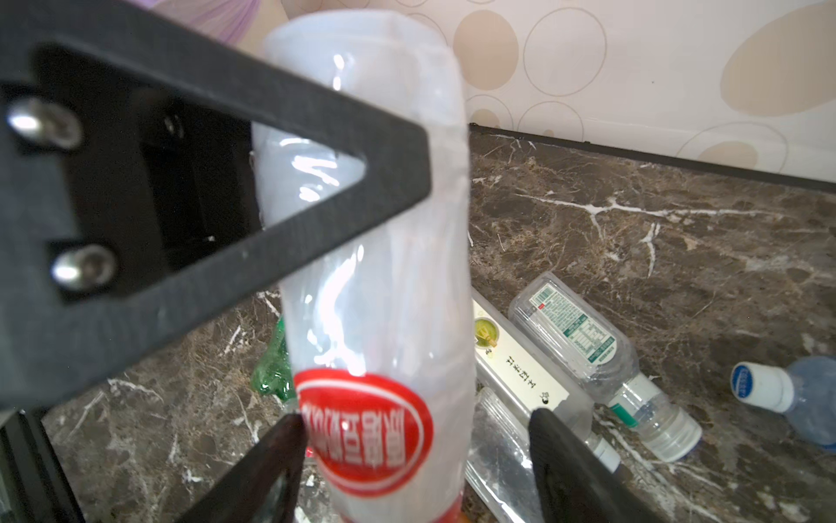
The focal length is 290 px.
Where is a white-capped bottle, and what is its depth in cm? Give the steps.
Pixel: (581, 342)
Edge pixels: (586, 391), (631, 343)
Apparent span = √((631 − 586)² + (391 − 343)²) = 66 px
Actual span ≈ 5.4 cm
Distance = focal length × actual span / apparent span = 290 × 5.4 / 66 = 23.7 cm
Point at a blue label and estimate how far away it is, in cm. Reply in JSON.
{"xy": [741, 376], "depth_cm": 23.6}
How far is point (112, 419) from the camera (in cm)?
41.1
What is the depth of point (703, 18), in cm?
30.1
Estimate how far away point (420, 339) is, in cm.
7.2
